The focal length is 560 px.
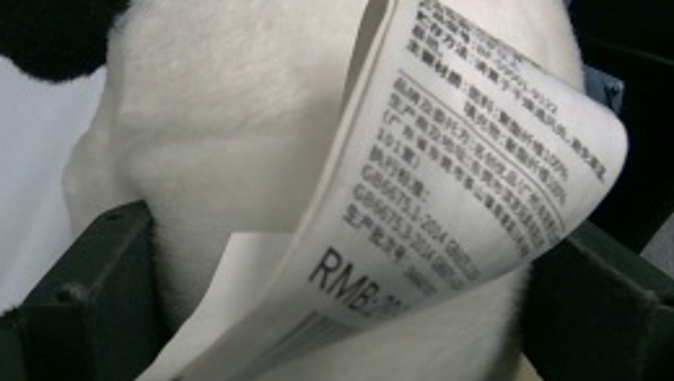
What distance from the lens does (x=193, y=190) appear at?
3.51 inches

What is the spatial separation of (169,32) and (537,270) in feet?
0.247

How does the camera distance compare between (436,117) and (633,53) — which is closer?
(436,117)

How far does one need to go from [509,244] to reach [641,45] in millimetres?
375

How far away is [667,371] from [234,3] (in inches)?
3.58

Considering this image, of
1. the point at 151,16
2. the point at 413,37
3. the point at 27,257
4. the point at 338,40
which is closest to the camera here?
the point at 413,37

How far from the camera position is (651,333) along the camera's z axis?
72mm

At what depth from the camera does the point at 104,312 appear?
71 millimetres

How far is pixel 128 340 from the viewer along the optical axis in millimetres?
80

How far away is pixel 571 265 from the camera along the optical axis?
0.283 feet

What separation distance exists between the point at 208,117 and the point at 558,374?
6.7 centimetres

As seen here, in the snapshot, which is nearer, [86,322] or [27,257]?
[86,322]

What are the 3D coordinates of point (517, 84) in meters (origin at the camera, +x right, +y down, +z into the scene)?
(0.022, -0.013, 0.072)

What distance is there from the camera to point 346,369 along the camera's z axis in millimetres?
87

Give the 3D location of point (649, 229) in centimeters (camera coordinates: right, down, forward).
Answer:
(26.5, 3.3, 50.5)

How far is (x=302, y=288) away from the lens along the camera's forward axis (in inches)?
2.65

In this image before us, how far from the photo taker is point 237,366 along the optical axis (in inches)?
2.92

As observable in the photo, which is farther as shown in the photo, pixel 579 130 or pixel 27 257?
pixel 27 257

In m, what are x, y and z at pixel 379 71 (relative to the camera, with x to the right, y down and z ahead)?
(0.005, -0.013, 0.063)

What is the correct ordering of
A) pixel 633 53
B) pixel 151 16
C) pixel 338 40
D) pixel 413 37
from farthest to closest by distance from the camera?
pixel 633 53, pixel 151 16, pixel 338 40, pixel 413 37

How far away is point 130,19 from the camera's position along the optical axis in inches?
4.37

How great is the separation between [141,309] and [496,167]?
0.184ft
